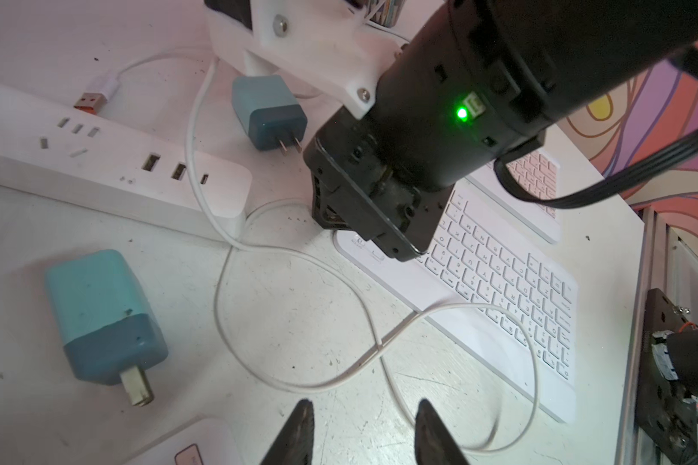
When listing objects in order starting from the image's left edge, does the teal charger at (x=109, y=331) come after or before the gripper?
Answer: before
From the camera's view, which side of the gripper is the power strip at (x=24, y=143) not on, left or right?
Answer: right
